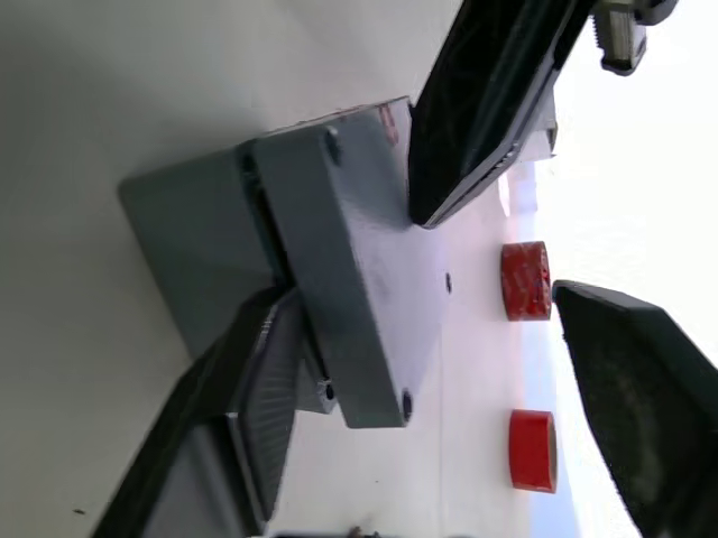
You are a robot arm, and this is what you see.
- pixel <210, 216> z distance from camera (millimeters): 93
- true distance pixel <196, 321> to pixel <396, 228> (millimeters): 55
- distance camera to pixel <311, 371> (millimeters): 101
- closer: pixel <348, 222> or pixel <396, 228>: pixel <348, 222>
